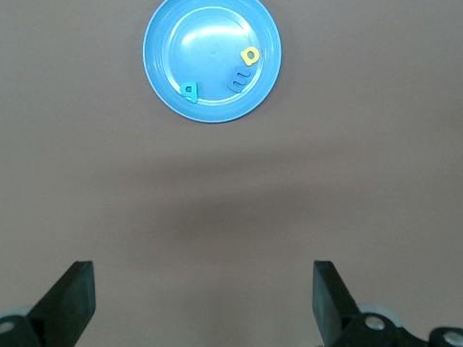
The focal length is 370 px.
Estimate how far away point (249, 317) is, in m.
0.616
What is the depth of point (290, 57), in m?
0.553
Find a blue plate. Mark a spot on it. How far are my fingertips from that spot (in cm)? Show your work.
Where the fingertips would meet: at (204, 269), depth ≈ 16.4 cm
Blue plate: at (206, 0), depth ≈ 53.1 cm
Forward = object depth - fingertip depth = 53.1 - 16.4 = 36.7 cm
Right of the fingertips ≈ -2.1 cm
Down from the fingertips ≈ -24.6 cm
Total distance = √(forward² + right² + down²) = √(36.7² + (-2.1)² + (-24.6)²) = 44.2 cm
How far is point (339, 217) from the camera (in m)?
0.589
